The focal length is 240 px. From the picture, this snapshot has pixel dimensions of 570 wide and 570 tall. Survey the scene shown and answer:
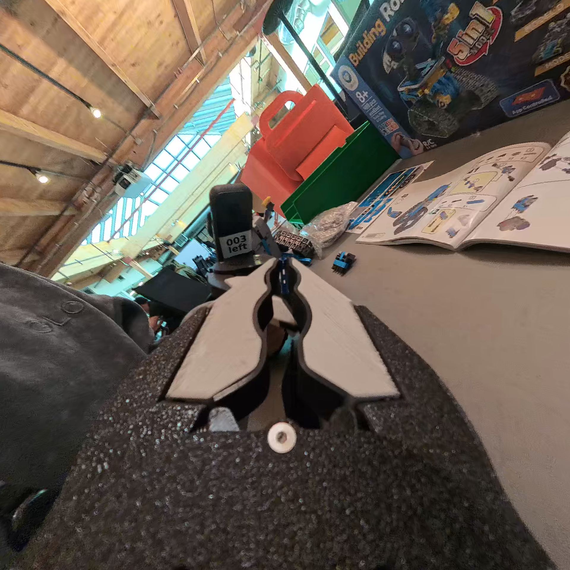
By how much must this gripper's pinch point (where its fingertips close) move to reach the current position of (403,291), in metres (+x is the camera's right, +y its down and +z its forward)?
(0.116, 0.022, 0.081)

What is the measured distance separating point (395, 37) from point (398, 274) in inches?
12.79

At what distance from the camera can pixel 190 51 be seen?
4110 millimetres

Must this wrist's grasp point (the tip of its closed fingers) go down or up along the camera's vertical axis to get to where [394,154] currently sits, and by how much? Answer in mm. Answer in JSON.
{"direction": "up", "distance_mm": 281}

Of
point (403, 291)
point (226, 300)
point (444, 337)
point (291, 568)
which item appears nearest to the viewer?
point (291, 568)

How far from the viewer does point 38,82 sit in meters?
2.740

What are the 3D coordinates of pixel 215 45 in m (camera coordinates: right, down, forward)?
(-1.223, -4.188, 4.183)

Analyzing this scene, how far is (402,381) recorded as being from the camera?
0.221ft

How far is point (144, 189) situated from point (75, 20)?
8.671 ft

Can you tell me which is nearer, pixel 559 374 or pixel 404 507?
pixel 404 507

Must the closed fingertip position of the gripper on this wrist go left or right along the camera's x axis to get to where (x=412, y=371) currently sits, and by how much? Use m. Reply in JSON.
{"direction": "right", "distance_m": 0.038}

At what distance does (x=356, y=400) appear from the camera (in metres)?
0.063

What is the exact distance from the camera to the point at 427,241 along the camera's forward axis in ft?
0.788

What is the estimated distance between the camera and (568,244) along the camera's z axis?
0.143 meters

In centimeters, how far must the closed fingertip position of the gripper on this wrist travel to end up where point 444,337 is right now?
12.6

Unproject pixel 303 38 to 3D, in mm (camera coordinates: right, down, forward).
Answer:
(367, -4883, 4730)

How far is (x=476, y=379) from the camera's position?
0.137m

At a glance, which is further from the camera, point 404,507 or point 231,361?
point 231,361

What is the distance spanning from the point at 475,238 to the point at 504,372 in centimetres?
11.0

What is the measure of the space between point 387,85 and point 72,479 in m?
0.538

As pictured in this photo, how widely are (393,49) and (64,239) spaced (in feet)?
18.942

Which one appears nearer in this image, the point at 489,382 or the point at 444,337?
the point at 489,382

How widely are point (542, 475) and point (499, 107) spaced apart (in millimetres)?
403

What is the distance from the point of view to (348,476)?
0.046 metres

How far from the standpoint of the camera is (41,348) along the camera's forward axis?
244 mm

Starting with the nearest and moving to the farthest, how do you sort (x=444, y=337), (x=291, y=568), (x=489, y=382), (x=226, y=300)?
(x=291, y=568) → (x=226, y=300) → (x=489, y=382) → (x=444, y=337)

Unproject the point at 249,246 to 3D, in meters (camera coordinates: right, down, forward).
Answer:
(-0.044, -0.048, 0.296)
